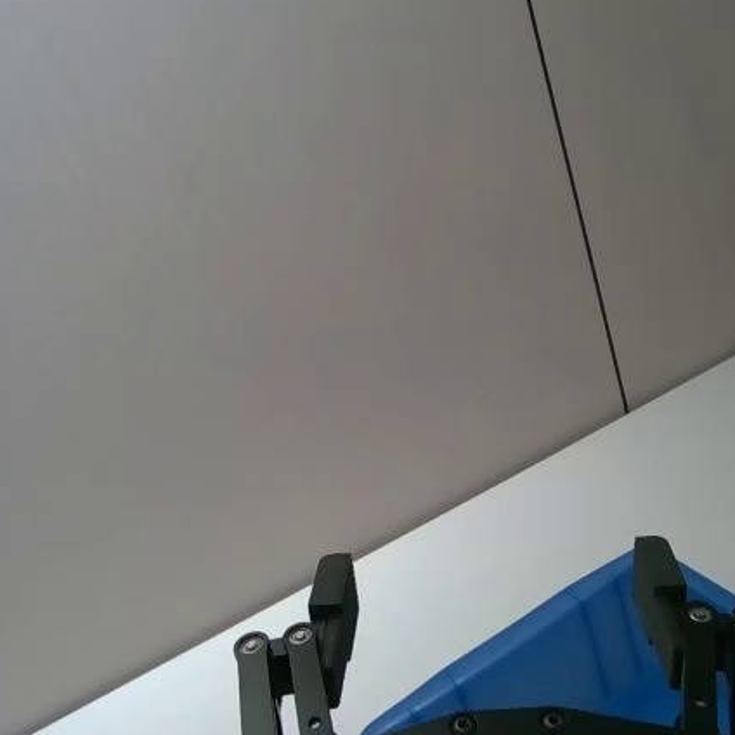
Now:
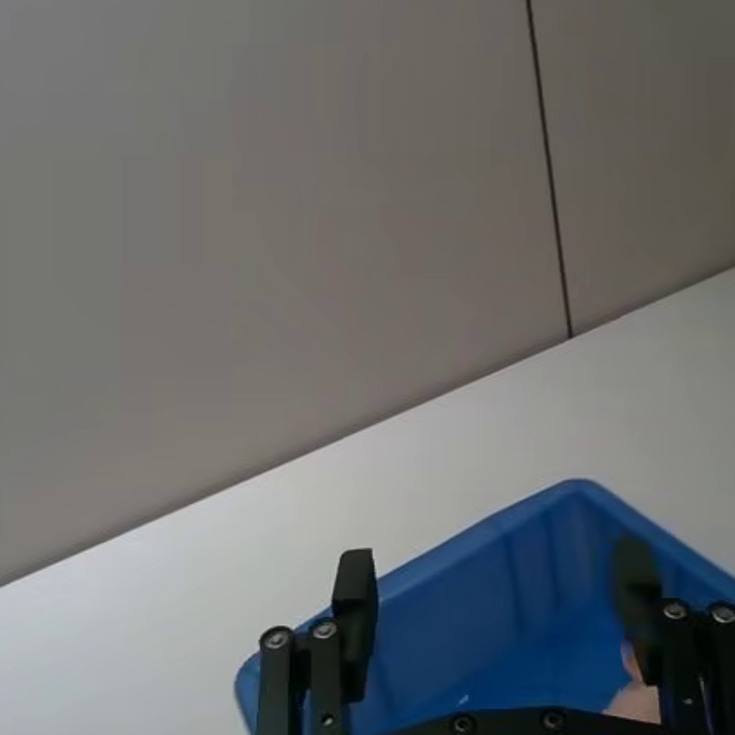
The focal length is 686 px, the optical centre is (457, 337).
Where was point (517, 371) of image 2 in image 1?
[576, 450]
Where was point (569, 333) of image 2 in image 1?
[625, 408]
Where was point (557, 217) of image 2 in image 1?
[600, 303]
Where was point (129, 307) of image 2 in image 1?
[224, 420]
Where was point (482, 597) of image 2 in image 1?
[562, 665]
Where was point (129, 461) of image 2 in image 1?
[228, 560]
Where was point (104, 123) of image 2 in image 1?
[199, 264]
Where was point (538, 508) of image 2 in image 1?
[605, 578]
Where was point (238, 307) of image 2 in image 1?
[317, 412]
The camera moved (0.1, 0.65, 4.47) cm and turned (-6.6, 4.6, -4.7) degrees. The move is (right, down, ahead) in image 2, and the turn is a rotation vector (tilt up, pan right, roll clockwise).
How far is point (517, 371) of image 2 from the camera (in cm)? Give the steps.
In image 1: (576, 450)
Lens distortion: small
With the camera's turn undone = (576, 450) rotated by (6.6, -4.6, 4.7) degrees = (513, 376)
Parallax in y = 376 - 371 = 5 px, too small to triangulate
Estimated depth ≈ 56.6 cm
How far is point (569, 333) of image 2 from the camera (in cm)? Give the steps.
In image 1: (625, 408)
Lens distortion: small
With the camera's turn undone = (625, 408) rotated by (6.6, -4.6, 4.7) degrees = (564, 339)
Parallax in y = 339 - 333 = 6 px, too small to triangulate
Estimated depth ≈ 61.4 cm
